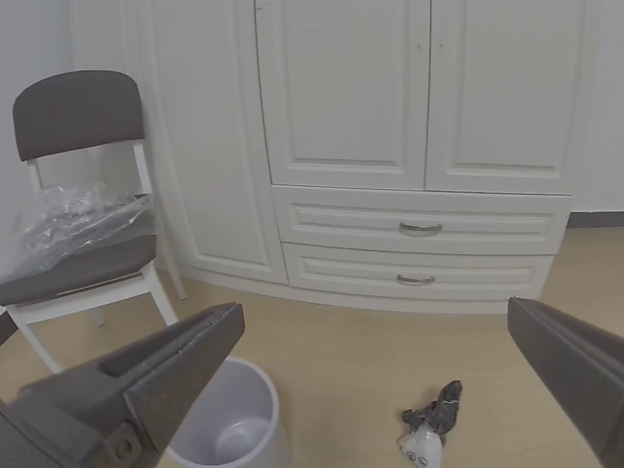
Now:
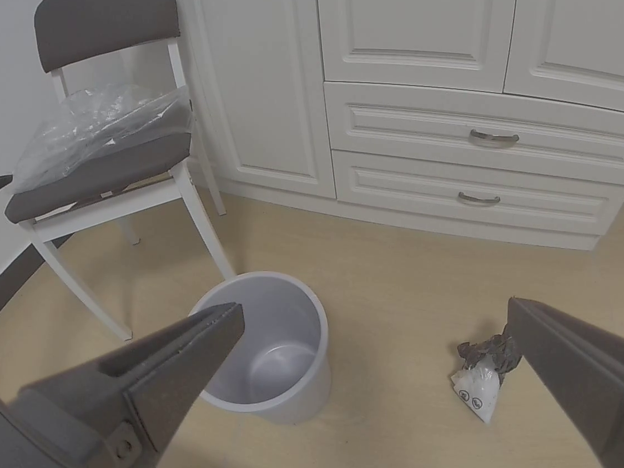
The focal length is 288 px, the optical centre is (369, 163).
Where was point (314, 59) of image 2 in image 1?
[262, 165]
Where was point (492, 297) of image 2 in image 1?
[434, 365]
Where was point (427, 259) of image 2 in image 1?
[374, 336]
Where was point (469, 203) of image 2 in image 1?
[408, 283]
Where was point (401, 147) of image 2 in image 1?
[342, 239]
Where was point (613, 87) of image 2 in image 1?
[522, 175]
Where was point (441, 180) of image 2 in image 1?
[380, 265]
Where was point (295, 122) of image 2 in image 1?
[248, 217]
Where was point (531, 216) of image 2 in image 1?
[465, 290]
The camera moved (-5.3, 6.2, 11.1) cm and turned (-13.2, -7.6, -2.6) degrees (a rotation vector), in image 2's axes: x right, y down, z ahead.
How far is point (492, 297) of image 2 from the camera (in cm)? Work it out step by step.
Match in image 1: (434, 365)
Lens distortion: too large to triangulate
Depth by eye ≈ 64.7 cm
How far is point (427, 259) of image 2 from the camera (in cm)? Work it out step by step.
Match in image 1: (374, 336)
Lens distortion: too large to triangulate
Depth by eye ≈ 76.2 cm
